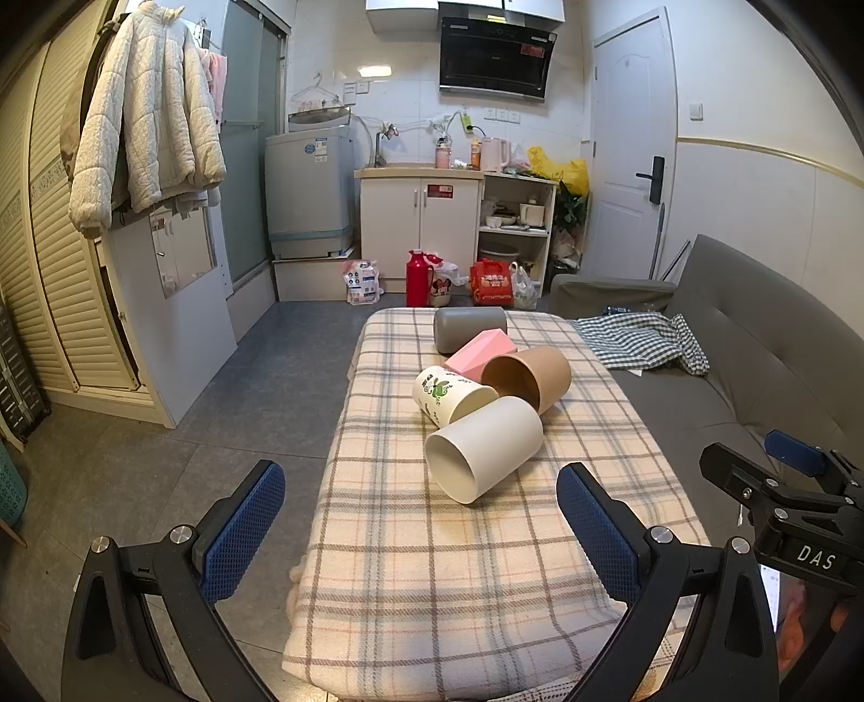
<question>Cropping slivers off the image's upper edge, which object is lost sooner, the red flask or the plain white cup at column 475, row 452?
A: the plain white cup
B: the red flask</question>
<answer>B</answer>
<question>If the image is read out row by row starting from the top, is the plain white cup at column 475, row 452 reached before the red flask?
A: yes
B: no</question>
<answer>B</answer>
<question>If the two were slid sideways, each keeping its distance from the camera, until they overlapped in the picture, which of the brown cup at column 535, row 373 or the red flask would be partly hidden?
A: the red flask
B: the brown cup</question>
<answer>A</answer>
